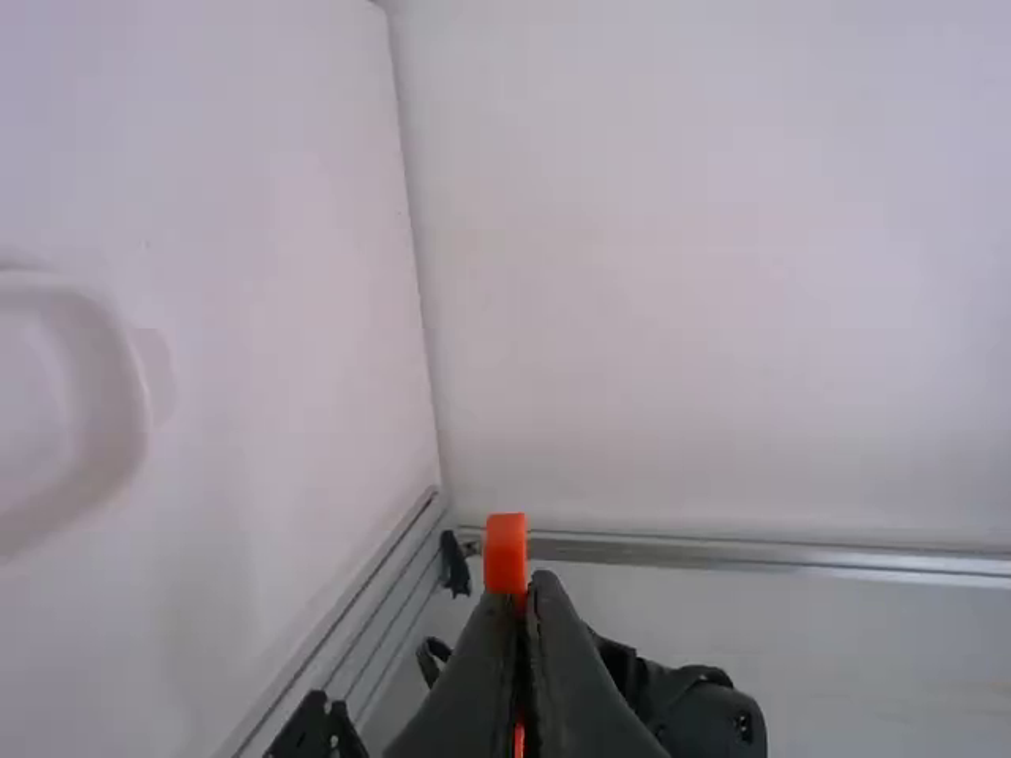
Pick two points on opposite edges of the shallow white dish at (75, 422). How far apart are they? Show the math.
True size ≈ 13.3 cm
Opposite edges: (75, 286), (75, 517)
Size in pixels = 517 - 286 = 231 px
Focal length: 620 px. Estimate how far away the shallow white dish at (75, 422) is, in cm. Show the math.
Depth = focal length * true size / size in pixels = 620 * 13.3 / 231 = 35.7 cm
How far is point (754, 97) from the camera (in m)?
0.763
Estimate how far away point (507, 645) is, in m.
0.072
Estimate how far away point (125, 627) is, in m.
0.418
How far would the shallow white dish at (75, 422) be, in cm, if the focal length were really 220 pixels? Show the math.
Depth = focal length * true size / size in pixels = 220 * 13.3 / 231 = 12.7 cm
